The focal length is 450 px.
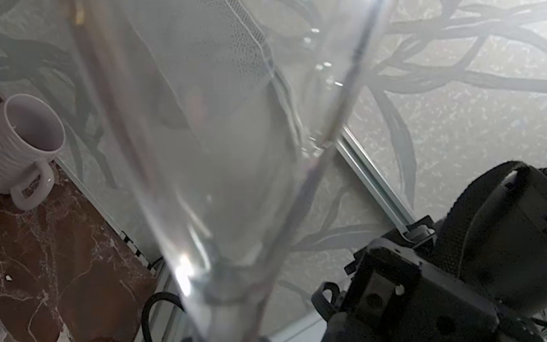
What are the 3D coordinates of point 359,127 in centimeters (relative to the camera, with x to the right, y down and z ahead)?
(13.0, -6.9, 71.8)

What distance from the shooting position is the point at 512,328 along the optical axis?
0.552 ft

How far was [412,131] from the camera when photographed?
71.8 centimetres

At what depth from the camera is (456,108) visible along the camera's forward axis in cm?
70.1

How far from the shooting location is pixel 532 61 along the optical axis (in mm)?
670

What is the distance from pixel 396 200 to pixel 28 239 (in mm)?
548

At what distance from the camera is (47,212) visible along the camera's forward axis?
0.61 metres

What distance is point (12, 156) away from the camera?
0.52m

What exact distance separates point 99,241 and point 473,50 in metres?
0.61

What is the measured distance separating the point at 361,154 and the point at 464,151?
0.16 meters

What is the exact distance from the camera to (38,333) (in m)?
0.52

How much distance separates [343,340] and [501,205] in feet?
0.39

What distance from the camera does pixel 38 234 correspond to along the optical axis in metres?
0.58

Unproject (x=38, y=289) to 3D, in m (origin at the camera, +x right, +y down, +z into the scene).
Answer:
(-0.289, 0.134, 0.543)

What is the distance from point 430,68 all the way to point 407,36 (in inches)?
2.28

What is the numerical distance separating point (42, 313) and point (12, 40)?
0.42 meters

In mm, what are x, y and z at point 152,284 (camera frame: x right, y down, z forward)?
(-198, 166, 733)

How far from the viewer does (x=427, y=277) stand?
17.5 centimetres
